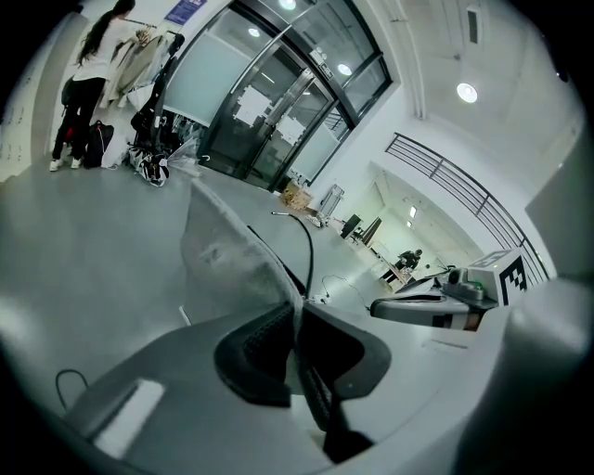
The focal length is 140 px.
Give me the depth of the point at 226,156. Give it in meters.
2.142
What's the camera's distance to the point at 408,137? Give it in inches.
119.5
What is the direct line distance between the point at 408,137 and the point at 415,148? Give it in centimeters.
44.3
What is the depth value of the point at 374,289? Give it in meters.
2.415
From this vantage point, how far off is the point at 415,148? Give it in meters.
2.961
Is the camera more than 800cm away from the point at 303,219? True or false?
false
